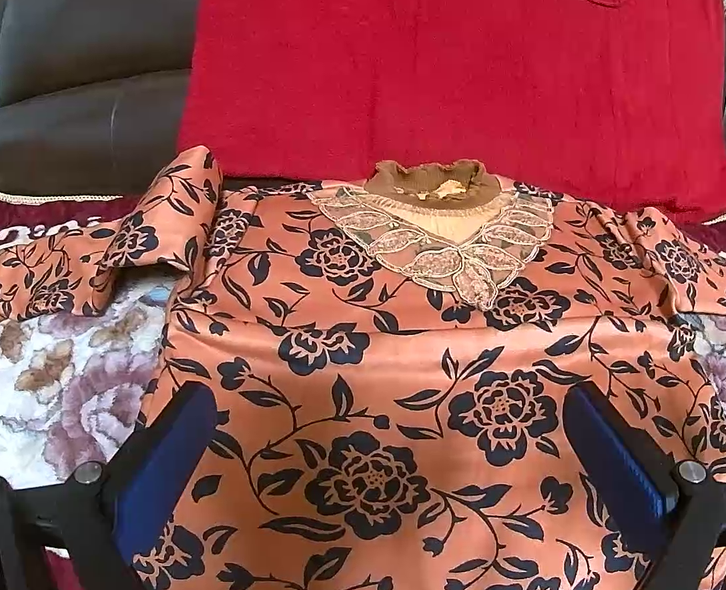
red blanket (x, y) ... (455, 41)
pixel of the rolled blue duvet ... Can't see any rolled blue duvet
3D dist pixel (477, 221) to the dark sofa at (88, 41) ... 62.2 cm
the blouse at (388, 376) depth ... 28.5 cm
